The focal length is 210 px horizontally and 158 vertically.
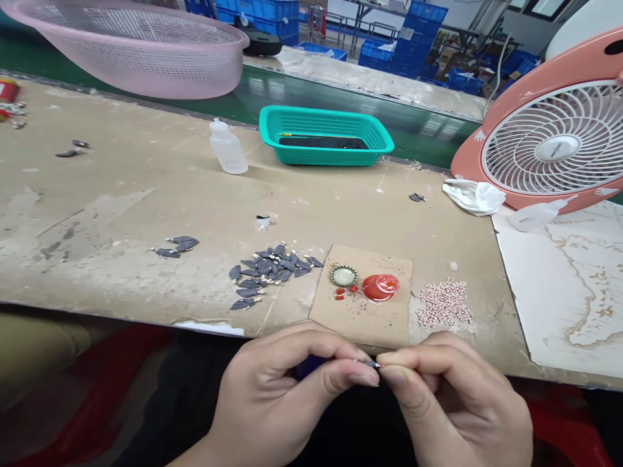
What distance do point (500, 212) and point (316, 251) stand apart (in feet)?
1.143

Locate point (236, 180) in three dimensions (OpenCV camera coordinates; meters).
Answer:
(-0.110, -0.106, 0.336)

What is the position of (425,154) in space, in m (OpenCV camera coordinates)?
(0.253, -0.234, 0.420)

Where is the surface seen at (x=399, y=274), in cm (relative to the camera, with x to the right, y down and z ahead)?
(11.0, 6.8, 24.1)

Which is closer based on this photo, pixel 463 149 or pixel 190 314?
pixel 190 314

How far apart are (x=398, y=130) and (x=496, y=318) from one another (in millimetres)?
554

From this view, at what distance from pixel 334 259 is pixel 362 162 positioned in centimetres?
24.8

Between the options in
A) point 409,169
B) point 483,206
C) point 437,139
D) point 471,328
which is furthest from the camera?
point 437,139

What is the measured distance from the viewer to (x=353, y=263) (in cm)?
24.6

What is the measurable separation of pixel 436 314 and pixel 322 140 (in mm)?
415

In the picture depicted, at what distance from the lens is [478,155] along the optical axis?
12.28 inches

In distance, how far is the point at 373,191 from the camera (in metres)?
0.339

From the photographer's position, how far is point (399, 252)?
0.262 meters

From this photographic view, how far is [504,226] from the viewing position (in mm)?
299

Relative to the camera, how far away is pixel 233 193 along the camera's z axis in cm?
31.7

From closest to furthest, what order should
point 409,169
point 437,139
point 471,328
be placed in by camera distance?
point 471,328 < point 409,169 < point 437,139

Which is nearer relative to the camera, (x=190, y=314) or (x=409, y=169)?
(x=190, y=314)

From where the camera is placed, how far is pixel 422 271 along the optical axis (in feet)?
0.814

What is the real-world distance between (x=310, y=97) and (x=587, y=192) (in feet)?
2.189

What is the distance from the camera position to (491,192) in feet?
0.965

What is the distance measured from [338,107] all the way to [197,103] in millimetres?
326

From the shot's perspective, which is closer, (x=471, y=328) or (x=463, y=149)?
(x=471, y=328)

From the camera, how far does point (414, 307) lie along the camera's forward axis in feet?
0.718
